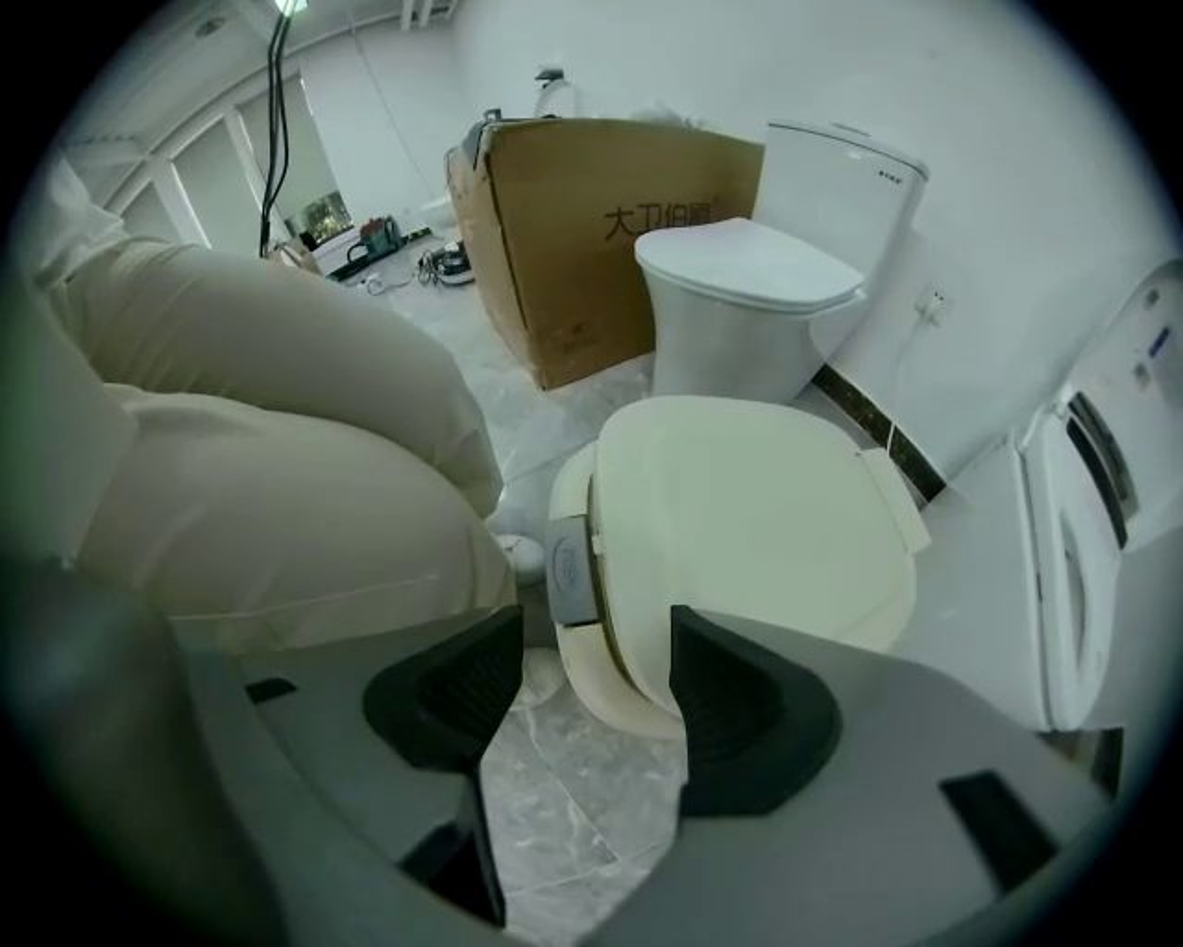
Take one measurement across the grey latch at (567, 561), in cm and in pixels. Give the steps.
Physical size ≈ 6.2 cm
Edge pixels: (562, 518), (576, 624)
Size in pixels = sqrt((576 - 562)^2 + (624 - 518)^2) = 107 px
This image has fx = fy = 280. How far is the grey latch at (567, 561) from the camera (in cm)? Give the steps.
Depth = focal length * physical size / size in pixels = 280 * 6.2 / 107 = 16.2 cm
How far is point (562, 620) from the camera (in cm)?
14.5
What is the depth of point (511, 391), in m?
0.791
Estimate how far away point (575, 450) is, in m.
0.674
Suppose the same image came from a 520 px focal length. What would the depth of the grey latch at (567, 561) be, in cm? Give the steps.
Depth = focal length * physical size / size in pixels = 520 * 6.2 / 107 = 30.1 cm
